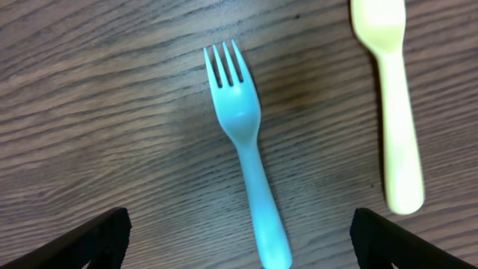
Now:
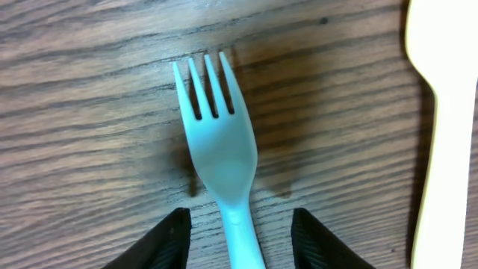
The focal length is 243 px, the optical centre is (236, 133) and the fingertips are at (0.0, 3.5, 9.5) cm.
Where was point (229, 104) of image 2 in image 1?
[240, 76]
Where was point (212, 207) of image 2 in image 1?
[232, 154]
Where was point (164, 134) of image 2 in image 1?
[198, 101]
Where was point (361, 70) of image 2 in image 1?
[327, 47]
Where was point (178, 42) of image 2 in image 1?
[204, 38]
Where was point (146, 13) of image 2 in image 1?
[184, 21]
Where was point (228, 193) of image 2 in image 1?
[242, 137]
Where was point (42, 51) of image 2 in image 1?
[122, 50]
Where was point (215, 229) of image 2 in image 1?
[236, 172]
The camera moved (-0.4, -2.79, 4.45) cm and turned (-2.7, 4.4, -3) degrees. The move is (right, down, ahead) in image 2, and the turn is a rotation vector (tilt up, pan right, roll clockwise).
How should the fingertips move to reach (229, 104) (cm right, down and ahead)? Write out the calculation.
Same point in image 1: (240, 76)
Lens distortion: small
With the camera's turn undone = (240, 76) rotated by (2.7, -4.4, 3) degrees = (225, 63)
Parallax in y = 63 − 104 = -41 px
Pixels from centre = 63 − 133 = -70 px
Depth = (focal length × move down − pixels from centre × move ahead) / parallax = (243 × (-2.79) − (-70) × 4.45) / (-41) = (-677.97 − (-311.5)) / (-41) = -366.47 / (-41) = 8.9 cm
Right of the camera = (x − centre x) × depth / focal length = (229 − 236) × 8.9 / 243 = -0.3 cm
Down from the camera = (y − centre y) × depth / focal length = (104 − 133) × 8.9 / 243 = -1.1 cm
From the fingertips = (right, down, depth) − fingertips = (-0.3, -1.1, 8.9) − (0.0, 3.5, 9.5) = (-0.3, -4.6, -0.6) cm
Would the fingertips close on that exact spot? no
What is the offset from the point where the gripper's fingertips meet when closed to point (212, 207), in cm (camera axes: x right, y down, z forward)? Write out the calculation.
Same point in image 1: (232, 154)
Lens distortion: small
With the camera's turn undone = (232, 154) rotated by (2.7, -4.4, 3) degrees = (213, 142)
Parallax in y = 142 − 207 = -65 px
Pixels from centre = 142 − 133 = 9 px
Depth = (focal length × move down − pixels from centre × move ahead) / parallax = (243 × (-2.79) − 9 × 4.45) / (-65) = (-677.97 − 40.05) / (-65) = -718.02 / (-65) = 11.0 cm
Right of the camera = (x − centre x) × depth / focal length = (212 − 236) × 11.0 / 243 = -1.1 cm
Down from the camera = (y − centre y) × depth / focal length = (207 − 133) × 11.0 / 243 = 3.3 cm
From the fingertips = (right, down, depth) − fingertips = (-1.1, 3.3, 11.0) − (0.0, 3.5, 9.5) = (-1.1, -0.2, 1.5) cm
Would the fingertips close on that exact spot? maybe
